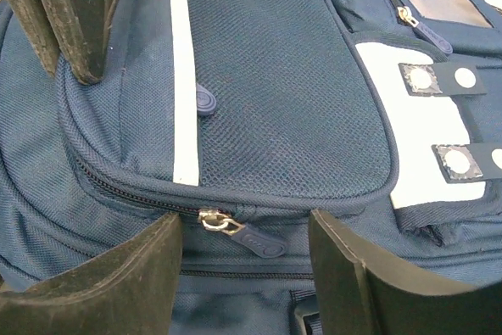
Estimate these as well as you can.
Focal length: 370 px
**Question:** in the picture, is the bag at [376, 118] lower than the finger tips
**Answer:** No

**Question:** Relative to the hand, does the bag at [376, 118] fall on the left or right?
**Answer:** Right

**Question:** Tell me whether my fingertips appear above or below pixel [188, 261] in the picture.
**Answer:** Above

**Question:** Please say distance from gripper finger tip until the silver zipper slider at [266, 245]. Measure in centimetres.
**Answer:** 2.0 centimetres

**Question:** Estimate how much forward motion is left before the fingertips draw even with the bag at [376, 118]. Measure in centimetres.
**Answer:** 5.6 centimetres

